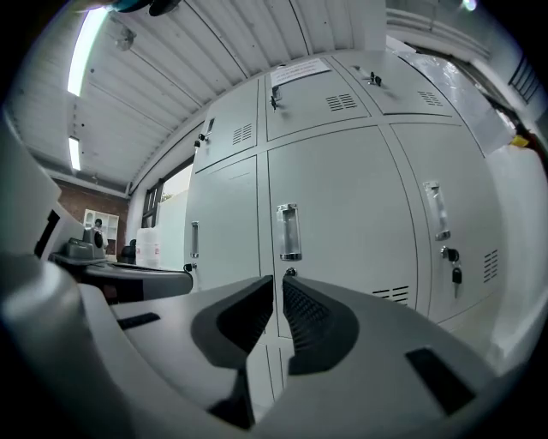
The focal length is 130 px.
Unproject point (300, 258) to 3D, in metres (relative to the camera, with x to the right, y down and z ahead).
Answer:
(0.043, 0.080, 0.227)

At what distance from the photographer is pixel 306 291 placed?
0.255ft

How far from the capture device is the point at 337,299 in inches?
2.51

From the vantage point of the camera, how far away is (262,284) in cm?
8.7

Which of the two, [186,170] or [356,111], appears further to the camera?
[186,170]

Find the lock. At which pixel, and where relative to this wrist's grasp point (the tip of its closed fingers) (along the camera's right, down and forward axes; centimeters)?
[290,273], offset (3.3, 5.4, 11.8)

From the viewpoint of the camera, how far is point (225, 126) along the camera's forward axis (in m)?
0.40

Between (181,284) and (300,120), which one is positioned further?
(300,120)

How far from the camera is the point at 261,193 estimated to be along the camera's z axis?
0.929ft

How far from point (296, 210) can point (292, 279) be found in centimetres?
16.0

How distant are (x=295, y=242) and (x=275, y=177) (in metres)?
0.14

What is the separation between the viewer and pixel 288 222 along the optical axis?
0.25 metres

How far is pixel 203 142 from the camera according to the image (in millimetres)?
434

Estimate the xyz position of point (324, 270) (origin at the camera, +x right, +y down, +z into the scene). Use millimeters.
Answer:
(84, 97, 207)

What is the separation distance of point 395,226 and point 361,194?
0.08 m

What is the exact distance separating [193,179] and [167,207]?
2.40 m

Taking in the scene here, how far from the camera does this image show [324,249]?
8.43 inches

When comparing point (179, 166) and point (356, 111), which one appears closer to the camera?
point (356, 111)
